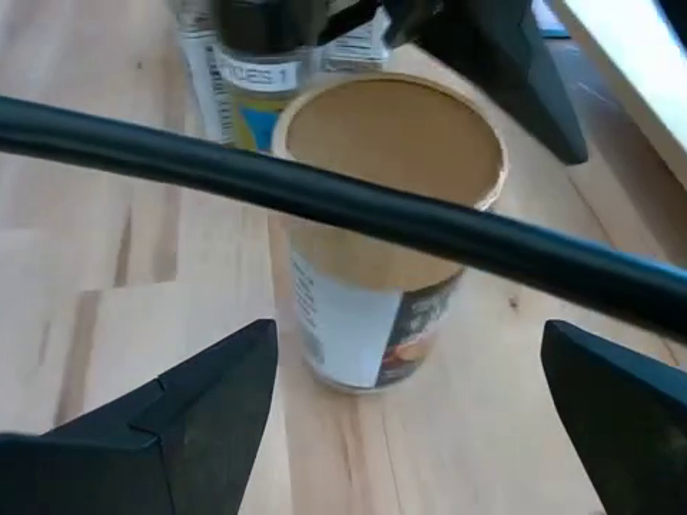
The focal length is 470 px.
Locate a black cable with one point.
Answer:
[329,186]

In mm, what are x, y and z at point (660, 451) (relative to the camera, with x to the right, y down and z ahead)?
(47, 29, 66)

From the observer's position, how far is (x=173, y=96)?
0.293 meters

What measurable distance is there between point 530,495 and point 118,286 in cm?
19.2

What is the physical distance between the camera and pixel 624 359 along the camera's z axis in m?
0.079

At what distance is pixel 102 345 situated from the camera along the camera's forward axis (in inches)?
7.72

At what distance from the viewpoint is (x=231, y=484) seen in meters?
0.081

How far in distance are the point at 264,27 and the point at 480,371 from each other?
0.527 feet

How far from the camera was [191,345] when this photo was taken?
0.198 meters

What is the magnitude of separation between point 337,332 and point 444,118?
6.9 centimetres

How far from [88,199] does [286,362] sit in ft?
0.455

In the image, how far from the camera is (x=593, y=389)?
8.2 centimetres

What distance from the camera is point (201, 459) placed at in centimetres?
7.0

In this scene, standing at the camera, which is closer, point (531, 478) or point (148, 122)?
point (531, 478)

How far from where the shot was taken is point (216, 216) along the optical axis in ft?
0.782

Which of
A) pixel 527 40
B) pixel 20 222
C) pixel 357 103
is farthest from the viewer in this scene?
pixel 20 222

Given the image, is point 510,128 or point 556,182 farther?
point 510,128

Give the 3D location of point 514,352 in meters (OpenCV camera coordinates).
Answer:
(0.075, 0.042, 0.198)
